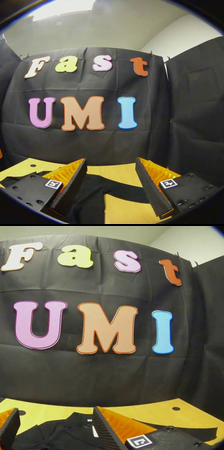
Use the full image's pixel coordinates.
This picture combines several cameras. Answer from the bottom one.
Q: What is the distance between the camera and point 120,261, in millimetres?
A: 827 millimetres
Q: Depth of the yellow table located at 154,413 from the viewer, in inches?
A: 26.0 inches
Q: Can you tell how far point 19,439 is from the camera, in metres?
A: 0.257 metres
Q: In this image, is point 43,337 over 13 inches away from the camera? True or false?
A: true
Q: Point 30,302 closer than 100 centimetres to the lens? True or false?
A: true
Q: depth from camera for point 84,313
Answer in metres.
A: 0.715 metres
